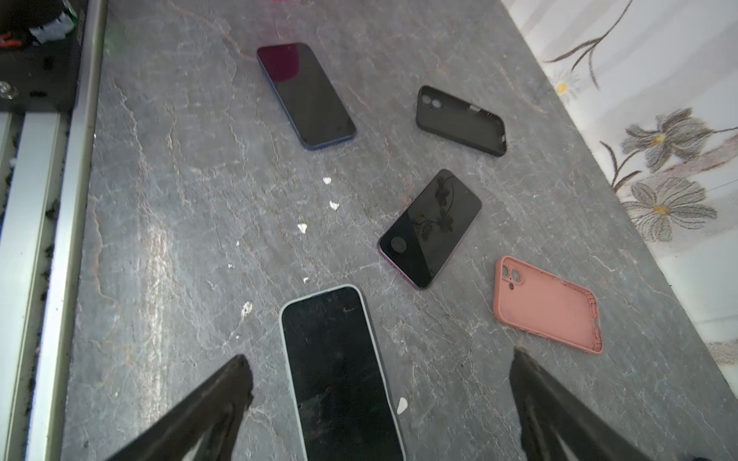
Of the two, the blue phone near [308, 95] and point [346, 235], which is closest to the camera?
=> Point [346, 235].
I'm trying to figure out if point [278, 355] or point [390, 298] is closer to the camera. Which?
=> Point [278, 355].
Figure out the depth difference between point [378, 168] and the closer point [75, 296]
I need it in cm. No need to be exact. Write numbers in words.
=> Thirteen centimetres.
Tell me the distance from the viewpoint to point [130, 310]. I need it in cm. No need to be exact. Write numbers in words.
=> Twenty centimetres.
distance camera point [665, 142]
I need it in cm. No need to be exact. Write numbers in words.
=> Forty-three centimetres.
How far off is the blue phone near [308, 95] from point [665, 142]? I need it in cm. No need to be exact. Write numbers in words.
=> Fifty-seven centimetres.
